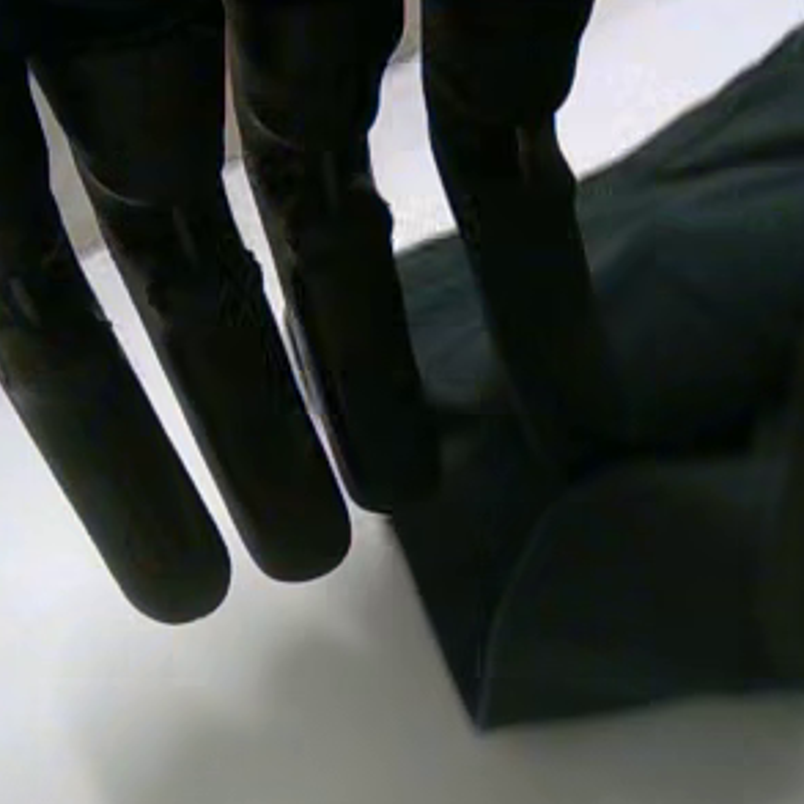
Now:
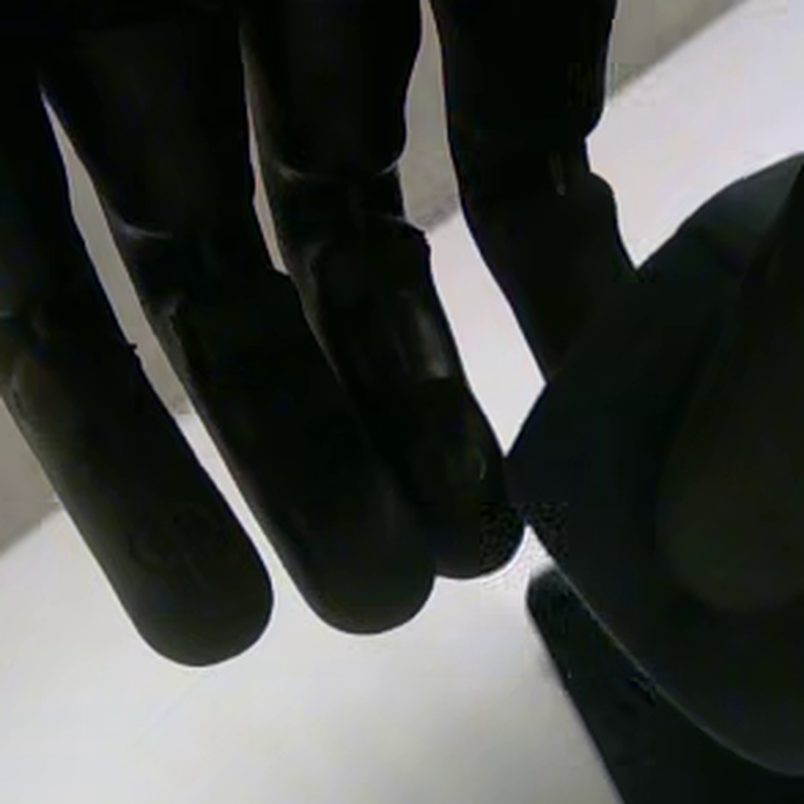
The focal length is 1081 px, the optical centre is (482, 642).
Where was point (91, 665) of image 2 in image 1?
out of view
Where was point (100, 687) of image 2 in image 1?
out of view
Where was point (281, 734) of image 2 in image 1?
[7, 583]
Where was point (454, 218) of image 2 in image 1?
hidden
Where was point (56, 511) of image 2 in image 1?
out of view
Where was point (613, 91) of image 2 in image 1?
hidden
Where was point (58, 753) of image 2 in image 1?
out of view
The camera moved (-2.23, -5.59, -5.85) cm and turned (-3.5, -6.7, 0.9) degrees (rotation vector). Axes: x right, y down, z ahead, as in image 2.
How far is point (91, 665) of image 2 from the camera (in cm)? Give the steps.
Same point in image 1: out of view, so can't triangulate
Depth ≈ 41.9 cm
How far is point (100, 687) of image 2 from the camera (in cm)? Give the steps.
Same point in image 1: out of view, so can't triangulate
Depth ≈ 40.2 cm
